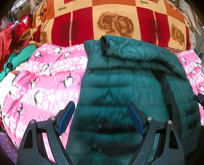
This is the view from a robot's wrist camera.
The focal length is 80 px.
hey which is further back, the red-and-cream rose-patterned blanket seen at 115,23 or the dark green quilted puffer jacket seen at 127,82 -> red-and-cream rose-patterned blanket
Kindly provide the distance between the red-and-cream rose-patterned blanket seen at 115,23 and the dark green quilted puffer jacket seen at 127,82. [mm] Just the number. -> 357
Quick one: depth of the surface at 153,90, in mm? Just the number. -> 165
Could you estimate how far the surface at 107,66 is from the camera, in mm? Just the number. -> 200
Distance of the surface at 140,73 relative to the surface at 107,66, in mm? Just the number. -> 97
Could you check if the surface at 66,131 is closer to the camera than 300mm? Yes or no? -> yes
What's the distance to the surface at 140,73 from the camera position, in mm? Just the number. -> 204
